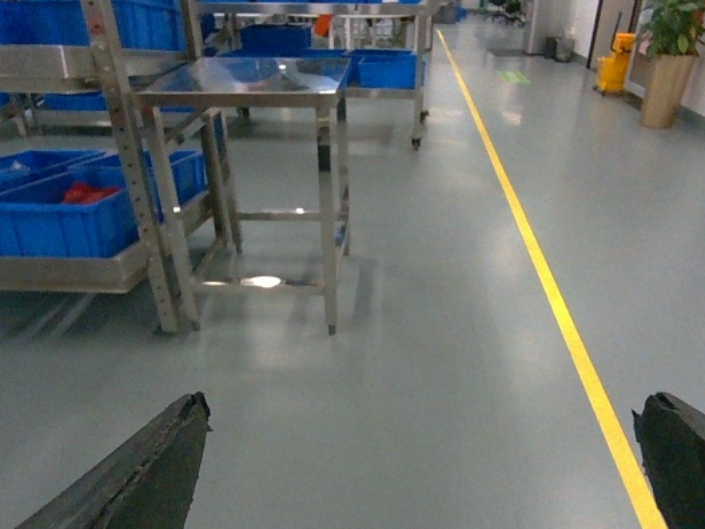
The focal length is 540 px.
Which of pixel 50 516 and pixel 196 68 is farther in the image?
pixel 196 68

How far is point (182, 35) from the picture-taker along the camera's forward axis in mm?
1997

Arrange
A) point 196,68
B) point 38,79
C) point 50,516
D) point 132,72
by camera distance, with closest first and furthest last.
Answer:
point 50,516, point 38,79, point 132,72, point 196,68

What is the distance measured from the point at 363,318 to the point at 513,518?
0.869 metres

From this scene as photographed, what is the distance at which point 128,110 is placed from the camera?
1443mm

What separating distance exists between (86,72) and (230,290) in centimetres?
72.6

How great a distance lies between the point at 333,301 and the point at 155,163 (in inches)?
26.16

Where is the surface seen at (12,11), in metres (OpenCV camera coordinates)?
(-1.103, -0.822, 1.811)

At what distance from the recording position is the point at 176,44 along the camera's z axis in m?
1.982

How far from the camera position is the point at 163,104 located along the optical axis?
56.80 inches

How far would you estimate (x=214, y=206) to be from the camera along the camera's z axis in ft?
7.349

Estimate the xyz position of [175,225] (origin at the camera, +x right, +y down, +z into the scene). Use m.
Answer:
(-0.532, -0.118, 1.639)

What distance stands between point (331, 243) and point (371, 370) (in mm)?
406

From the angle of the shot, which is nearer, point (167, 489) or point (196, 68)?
point (167, 489)

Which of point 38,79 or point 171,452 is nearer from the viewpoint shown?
point 171,452

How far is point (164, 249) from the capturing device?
5.662ft

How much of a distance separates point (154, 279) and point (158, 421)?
1.701 meters

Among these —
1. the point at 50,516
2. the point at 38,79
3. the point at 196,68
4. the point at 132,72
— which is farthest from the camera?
the point at 196,68

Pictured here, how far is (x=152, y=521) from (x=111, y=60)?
4.951 feet

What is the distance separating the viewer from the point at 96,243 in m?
1.504

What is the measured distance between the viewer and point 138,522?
0.243 feet

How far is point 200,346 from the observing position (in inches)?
68.90

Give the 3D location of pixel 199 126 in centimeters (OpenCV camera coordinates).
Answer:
(-50.4, -45.6, 180.6)
